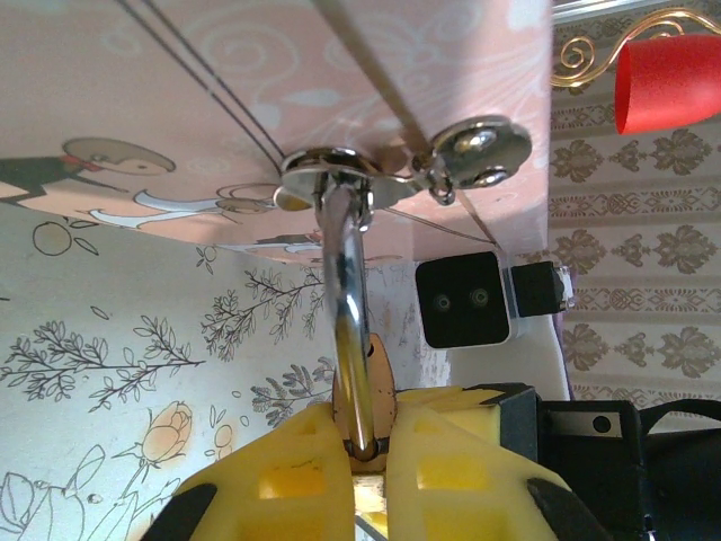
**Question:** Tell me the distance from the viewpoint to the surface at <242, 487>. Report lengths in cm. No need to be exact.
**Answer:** 6 centimeters.

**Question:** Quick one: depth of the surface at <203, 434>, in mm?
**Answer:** 144 millimeters.

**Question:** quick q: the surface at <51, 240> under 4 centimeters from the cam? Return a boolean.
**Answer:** False

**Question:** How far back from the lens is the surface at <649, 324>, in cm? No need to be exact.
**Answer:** 61 centimeters.

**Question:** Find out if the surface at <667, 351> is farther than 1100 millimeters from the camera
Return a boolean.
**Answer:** False

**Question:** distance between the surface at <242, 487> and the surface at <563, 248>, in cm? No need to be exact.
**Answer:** 68 centimeters.

